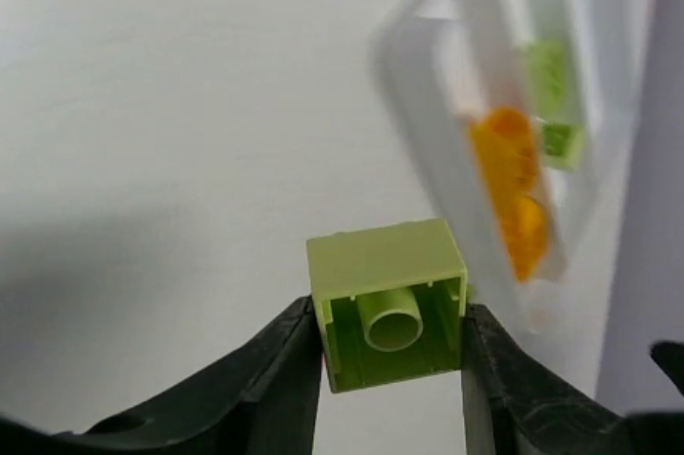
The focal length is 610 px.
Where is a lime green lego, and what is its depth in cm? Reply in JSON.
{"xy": [389, 286], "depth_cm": 13.2}
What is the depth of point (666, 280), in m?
0.787
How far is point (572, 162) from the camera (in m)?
0.471
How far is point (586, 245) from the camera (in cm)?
64.6
